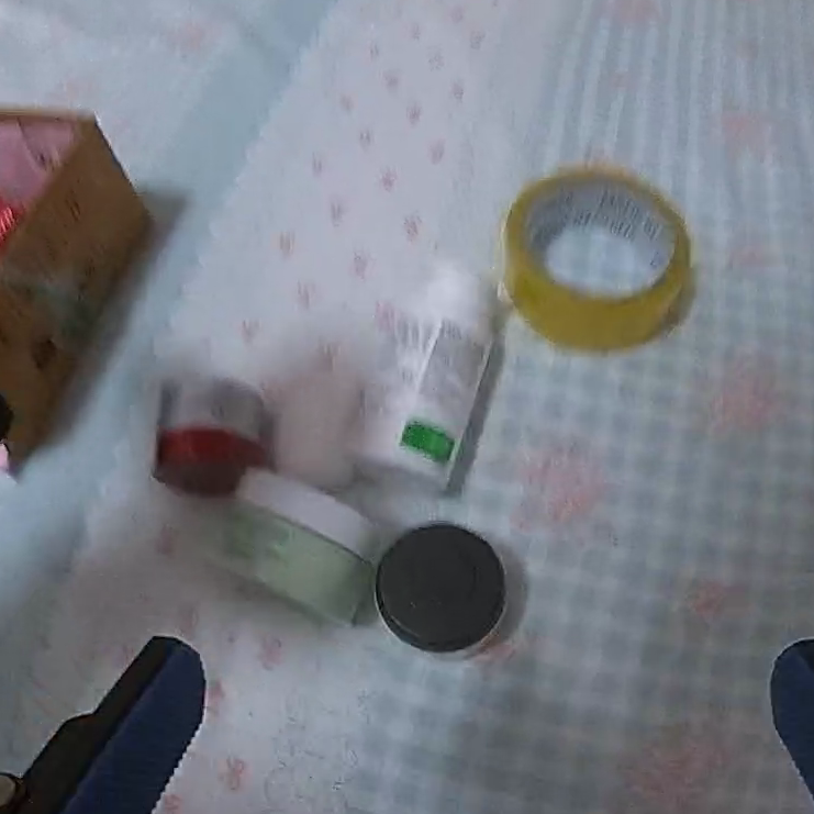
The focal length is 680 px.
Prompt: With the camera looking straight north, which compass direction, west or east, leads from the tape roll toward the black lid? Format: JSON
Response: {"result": "west"}

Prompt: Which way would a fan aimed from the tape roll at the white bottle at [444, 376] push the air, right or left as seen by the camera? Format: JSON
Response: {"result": "left"}

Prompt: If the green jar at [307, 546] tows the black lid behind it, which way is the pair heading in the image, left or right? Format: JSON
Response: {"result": "left"}

